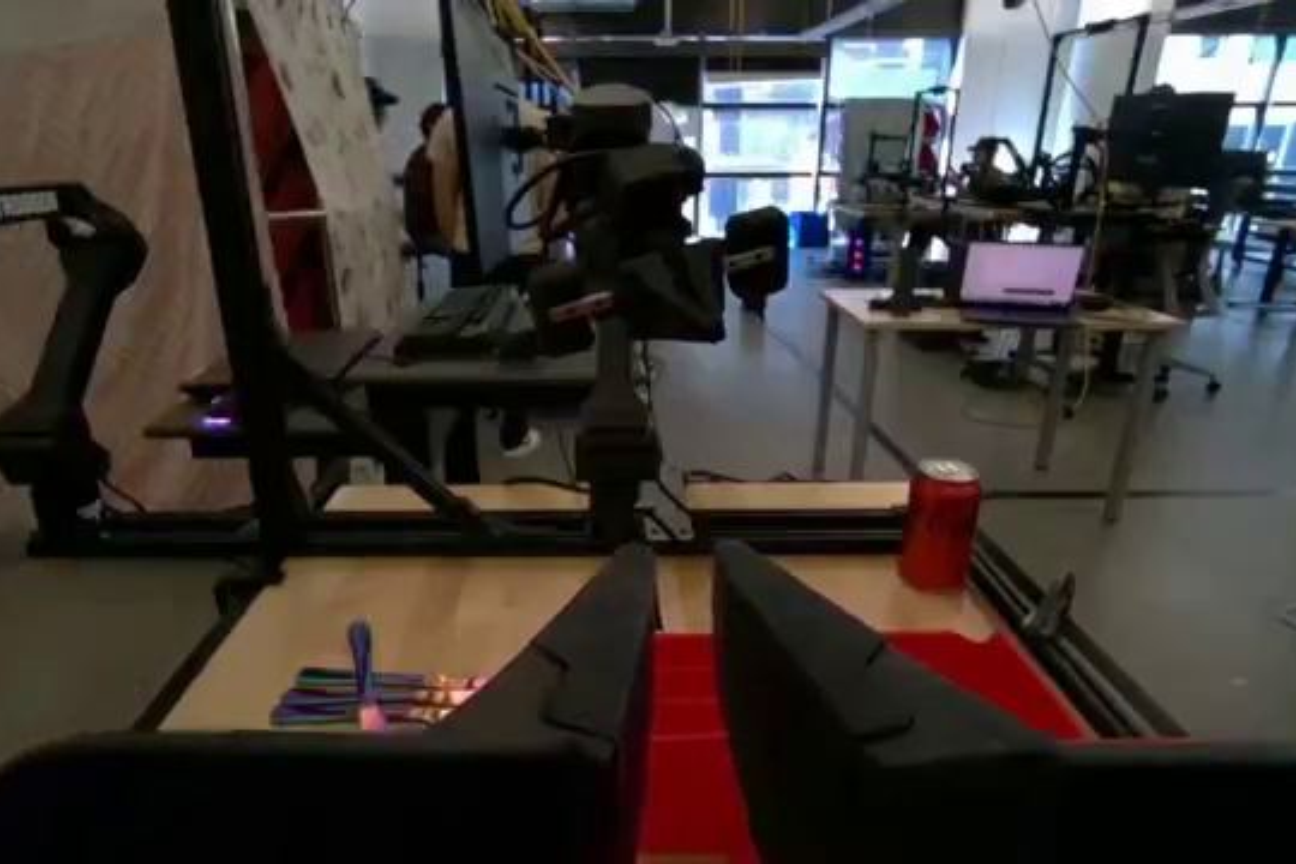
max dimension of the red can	0.12 m.
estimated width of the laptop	0.33 m.
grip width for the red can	0.06 m.
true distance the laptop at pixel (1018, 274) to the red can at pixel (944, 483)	2.06 m.
